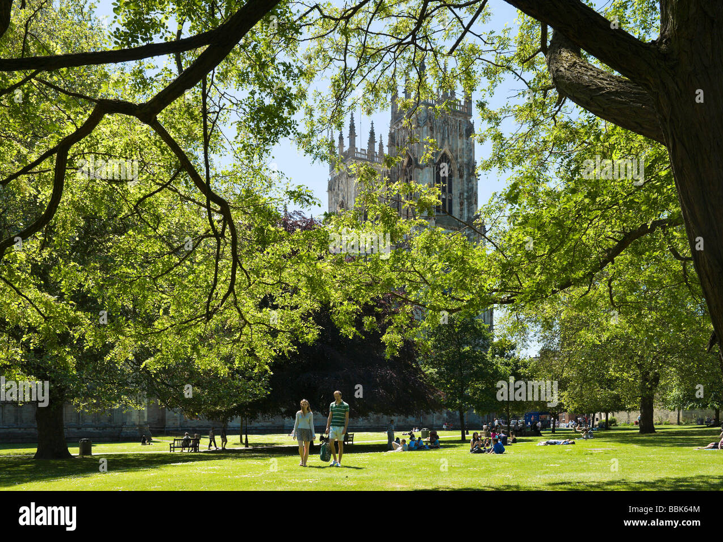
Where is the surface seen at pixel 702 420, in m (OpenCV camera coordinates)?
(32.38, 14.25, 60.91)

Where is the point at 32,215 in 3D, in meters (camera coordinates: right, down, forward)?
(-10.70, -1.79, 20.79)

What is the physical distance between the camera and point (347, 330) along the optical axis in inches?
631

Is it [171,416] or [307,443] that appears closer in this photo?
[307,443]

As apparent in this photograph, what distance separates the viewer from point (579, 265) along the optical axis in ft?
42.7

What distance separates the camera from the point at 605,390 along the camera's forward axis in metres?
39.3

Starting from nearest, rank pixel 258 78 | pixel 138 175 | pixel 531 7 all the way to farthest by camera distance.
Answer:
pixel 531 7 < pixel 258 78 < pixel 138 175

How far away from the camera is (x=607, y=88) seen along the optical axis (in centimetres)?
648

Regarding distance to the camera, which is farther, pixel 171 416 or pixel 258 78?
pixel 171 416

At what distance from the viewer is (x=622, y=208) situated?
12.9 m

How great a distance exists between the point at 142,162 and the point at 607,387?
1478 inches

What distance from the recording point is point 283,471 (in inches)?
556

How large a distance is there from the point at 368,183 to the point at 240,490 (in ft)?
24.8

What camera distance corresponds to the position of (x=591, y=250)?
13.3m

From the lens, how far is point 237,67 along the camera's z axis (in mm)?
11665

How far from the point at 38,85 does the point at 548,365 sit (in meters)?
38.4

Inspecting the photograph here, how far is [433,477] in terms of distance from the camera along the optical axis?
1375 centimetres

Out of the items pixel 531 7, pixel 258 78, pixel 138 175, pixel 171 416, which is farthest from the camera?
pixel 171 416

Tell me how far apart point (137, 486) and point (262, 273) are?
18.2 ft

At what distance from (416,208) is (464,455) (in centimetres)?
1188

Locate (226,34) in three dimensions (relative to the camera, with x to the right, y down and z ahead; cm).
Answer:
(-135, -237, 641)

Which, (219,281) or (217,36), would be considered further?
(219,281)

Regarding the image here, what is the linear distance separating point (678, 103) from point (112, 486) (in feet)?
34.0
